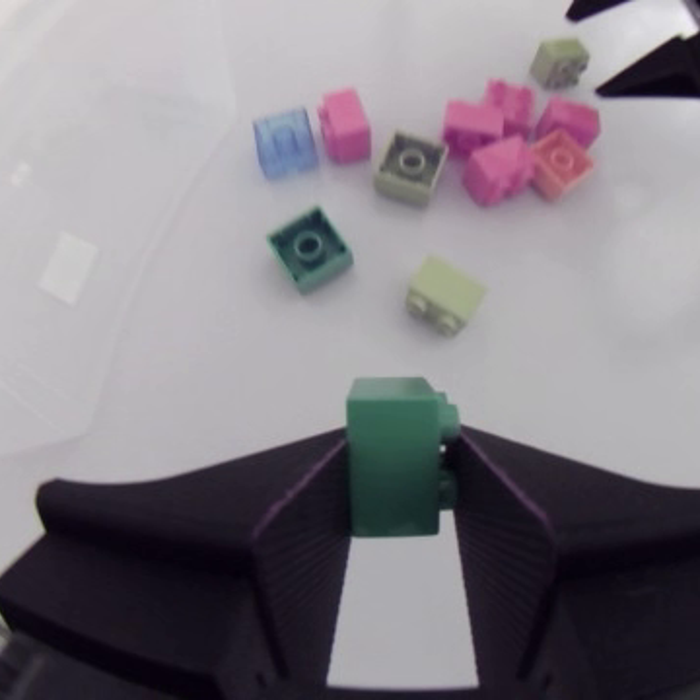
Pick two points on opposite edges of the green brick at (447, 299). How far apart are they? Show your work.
Real size: about 3.1 cm
Endpoints: (412, 277), (471, 315)
Size in the image = sqrt((471 - 412)^2 + (315 - 277)^2) = 70 px
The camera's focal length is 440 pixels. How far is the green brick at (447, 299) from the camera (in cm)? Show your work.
Depth = focal length * real size / size in the image = 440 * 3.1 / 70 = 19.5 cm
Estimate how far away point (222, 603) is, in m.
0.038
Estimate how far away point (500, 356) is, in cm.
22.2
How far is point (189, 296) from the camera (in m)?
0.219
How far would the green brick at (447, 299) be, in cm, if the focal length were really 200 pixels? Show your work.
Depth = focal length * real size / size in the image = 200 * 3.1 / 70 = 8.9 cm
